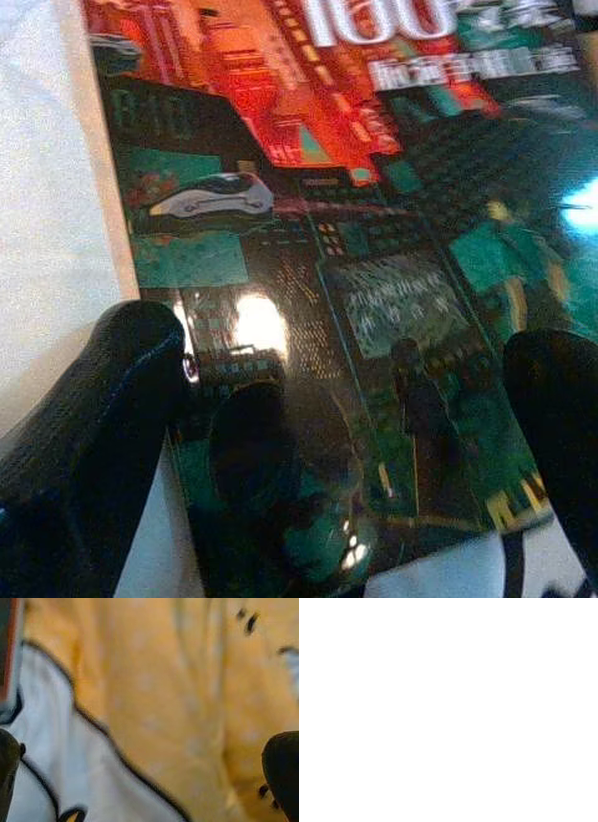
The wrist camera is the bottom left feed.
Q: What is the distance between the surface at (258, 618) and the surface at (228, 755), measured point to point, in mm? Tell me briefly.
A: Roughly 148 mm in a straight line.
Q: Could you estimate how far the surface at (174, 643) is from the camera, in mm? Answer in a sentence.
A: I'd say 267 mm.
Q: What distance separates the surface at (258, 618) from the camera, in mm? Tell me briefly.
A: Somewhere near 369 mm.
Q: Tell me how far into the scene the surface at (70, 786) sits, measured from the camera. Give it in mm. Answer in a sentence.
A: I'd estimate 255 mm.
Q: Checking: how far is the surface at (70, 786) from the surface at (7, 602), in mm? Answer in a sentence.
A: I get 158 mm.
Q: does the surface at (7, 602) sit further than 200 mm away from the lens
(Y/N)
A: Y
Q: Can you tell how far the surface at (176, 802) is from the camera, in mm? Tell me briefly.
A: Looks like 254 mm.
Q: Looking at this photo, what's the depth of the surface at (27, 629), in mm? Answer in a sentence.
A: Its depth is about 311 mm.
